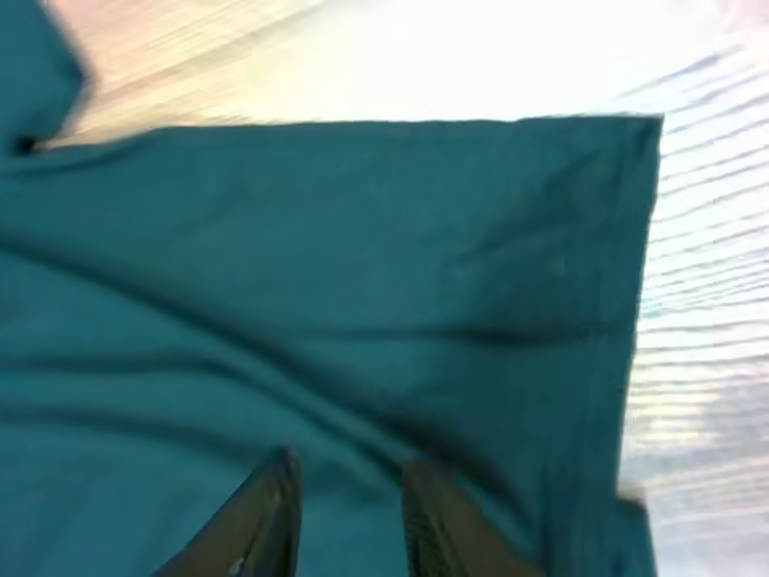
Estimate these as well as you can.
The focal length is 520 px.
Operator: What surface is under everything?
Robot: A pale, wood-grained surface
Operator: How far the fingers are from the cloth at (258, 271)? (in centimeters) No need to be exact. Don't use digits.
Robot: twenty-four centimetres
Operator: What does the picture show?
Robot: A dark teal cloth with some creases lies on a pale wood-grained surface, with dark gripper tips at the bottom edge.
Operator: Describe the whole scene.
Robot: A wrinkled dark teal cloth covers most of the view, lying on a light surface with wood-like grain lines. Bright glare washes out part of the surface near the top. Two dark gripper fingertips reach in from the bottom edge.
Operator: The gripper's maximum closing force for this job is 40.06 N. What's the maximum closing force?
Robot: The maximum closing force is 40.06 N.
